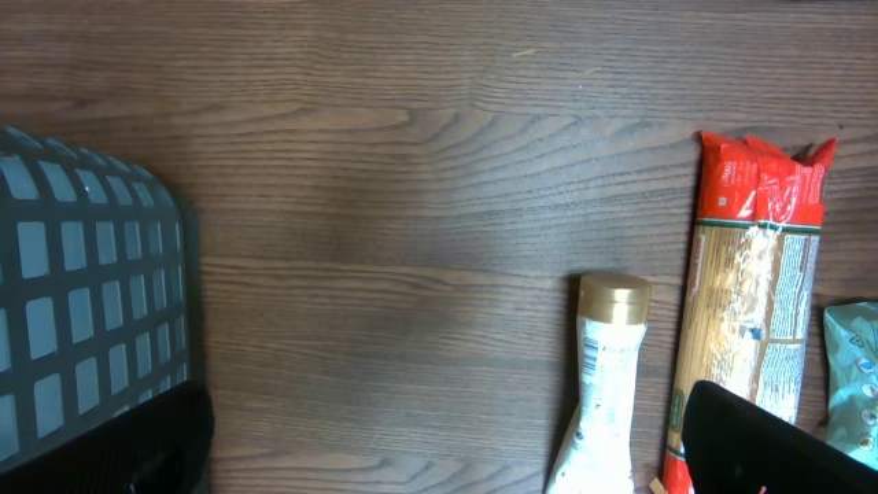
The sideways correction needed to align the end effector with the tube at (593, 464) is 0.11 m to the right.
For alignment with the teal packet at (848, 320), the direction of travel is right.
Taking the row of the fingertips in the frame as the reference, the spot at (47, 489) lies below it.
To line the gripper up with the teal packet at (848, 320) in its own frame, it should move 0.31 m to the right and 0.13 m down.
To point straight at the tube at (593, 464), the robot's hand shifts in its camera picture down.
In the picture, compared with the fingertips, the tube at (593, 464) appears lower.
